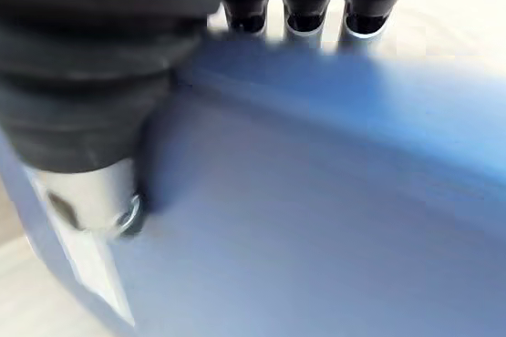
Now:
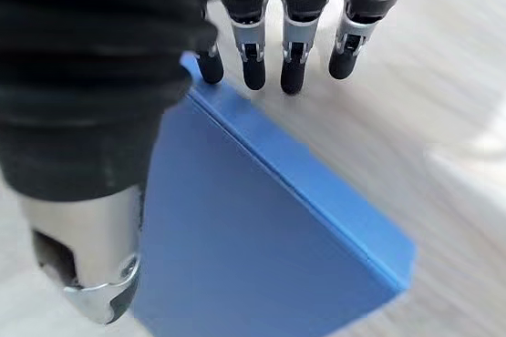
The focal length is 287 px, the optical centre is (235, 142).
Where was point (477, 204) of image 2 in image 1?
out of view
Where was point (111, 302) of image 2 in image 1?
on the gripper
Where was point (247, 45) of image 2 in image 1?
moved
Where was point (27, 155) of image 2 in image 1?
on the gripper
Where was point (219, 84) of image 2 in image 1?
moved
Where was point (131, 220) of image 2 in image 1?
on the gripper
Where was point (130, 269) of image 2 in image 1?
on the gripper
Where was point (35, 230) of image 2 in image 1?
on the gripper
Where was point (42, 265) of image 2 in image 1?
on the gripper
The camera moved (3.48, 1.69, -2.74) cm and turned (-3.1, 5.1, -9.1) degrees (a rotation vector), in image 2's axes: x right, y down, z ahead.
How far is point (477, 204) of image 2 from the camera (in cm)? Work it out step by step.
In image 1: out of view, so can't triangulate
Depth by eye ≈ 18.6 cm
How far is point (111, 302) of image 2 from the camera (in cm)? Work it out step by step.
In image 1: it moves with the camera, so can't triangulate
Depth by eye ≈ 8.4 cm
